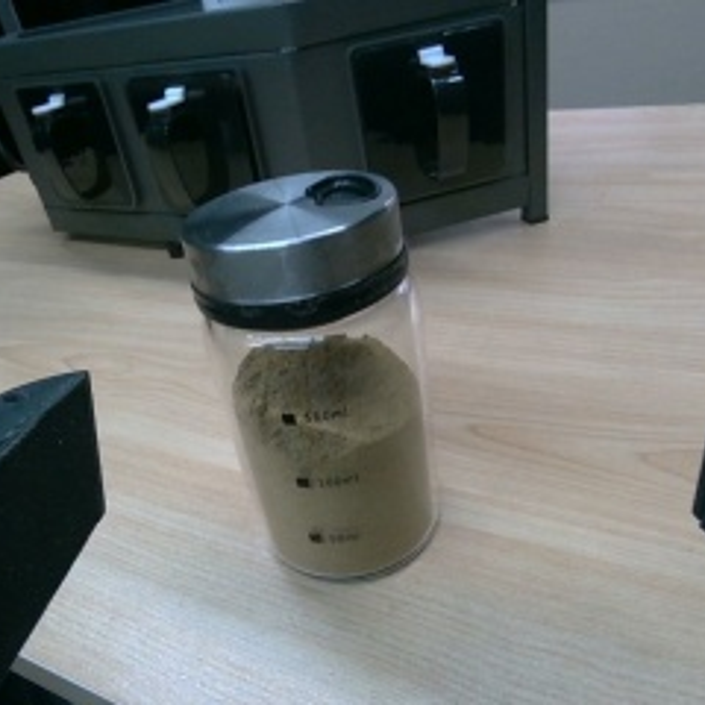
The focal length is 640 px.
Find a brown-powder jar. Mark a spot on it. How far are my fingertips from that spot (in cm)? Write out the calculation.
Where the fingertips would meet: at (390, 389), depth ≈ 11.2 cm
Brown-powder jar: at (330, 377), depth ≈ 15.2 cm
Forward = object depth − fingertip depth = 15.2 − 11.2 = 4.0 cm
Right of the fingertips ≈ -1.1 cm
Down from the fingertips ≈ -0.1 cm
Distance = √(forward² + right² + down²) = √(4.0² + (-1.1)² + (-0.1)²) = 4.1 cm
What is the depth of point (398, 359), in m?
0.160
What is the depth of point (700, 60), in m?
1.444
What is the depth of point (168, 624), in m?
0.184
